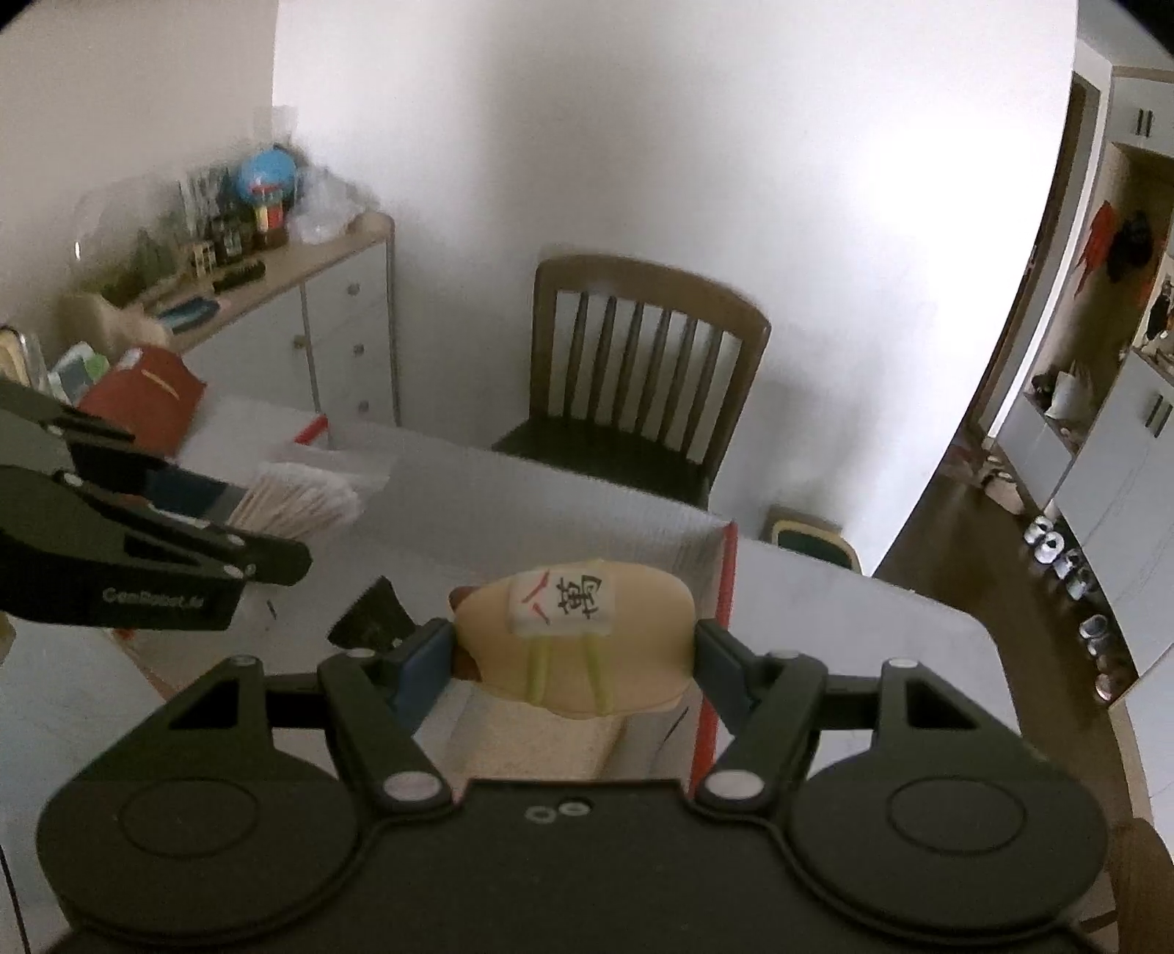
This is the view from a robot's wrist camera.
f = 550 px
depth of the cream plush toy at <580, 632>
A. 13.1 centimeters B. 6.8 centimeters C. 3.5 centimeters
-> A.
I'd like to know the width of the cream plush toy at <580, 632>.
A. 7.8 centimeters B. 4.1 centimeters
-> B.
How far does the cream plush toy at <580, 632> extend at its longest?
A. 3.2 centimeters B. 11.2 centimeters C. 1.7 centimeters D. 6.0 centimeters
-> D.
